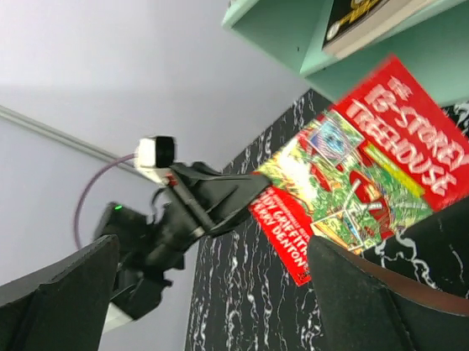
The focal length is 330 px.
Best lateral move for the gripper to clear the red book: left.
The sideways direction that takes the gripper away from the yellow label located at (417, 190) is left.
